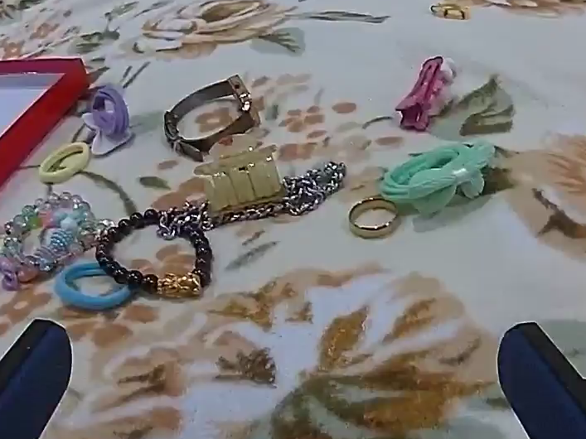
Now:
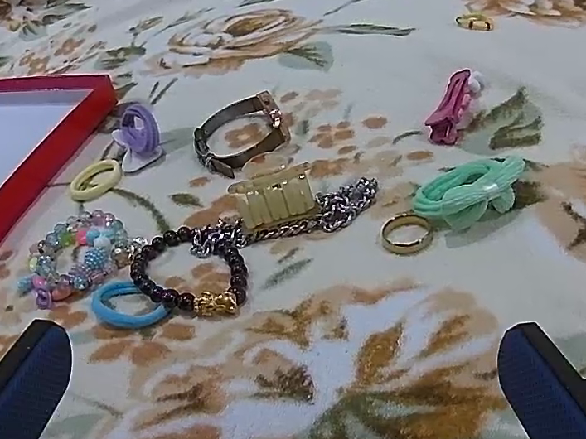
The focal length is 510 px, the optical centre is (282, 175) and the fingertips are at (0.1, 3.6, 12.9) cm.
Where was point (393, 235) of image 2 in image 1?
[360, 219]
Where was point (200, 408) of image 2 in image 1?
[160, 391]
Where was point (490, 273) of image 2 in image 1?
[457, 258]
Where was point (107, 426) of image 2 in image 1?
[67, 409]
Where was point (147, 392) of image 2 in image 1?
[107, 374]
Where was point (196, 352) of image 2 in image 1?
[158, 334]
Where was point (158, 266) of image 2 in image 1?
[124, 248]
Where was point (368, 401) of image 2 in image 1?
[331, 385]
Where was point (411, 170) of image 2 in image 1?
[380, 154]
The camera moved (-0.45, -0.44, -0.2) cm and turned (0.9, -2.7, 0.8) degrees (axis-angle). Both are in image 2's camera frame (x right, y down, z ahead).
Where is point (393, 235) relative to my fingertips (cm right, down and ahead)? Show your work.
Match in image 1: (360, 219)
Lens distortion: small
With the camera's turn undone = (360, 219) rotated by (-0.9, 2.7, -0.8) degrees = (386, 226)
Shift in y = 226 − 235 = -9 px, too small to triangulate
Depth by eye ≈ 21.9 cm
Right of the camera ≈ 4.9 cm
Down from the camera ≈ 2.7 cm
From the fingertips = (right, down, depth) − fingertips = (4.9, 2.7, 21.9) − (0.1, 3.6, 12.9) = (4.8, -0.9, 9.0) cm
Between the fingers? no
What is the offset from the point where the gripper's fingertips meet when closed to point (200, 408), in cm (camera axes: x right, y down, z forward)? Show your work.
Match in image 1: (160, 391)
Lens distortion: too large to triangulate
Depth by eye ≈ 16.5 cm
Right of the camera ≈ -2.9 cm
Down from the camera ≈ 8.2 cm
From the fingertips = (right, down, depth) − fingertips = (-2.9, 8.2, 16.5) − (0.1, 3.6, 12.9) = (-3.0, 4.6, 3.6) cm
Between the fingers? no
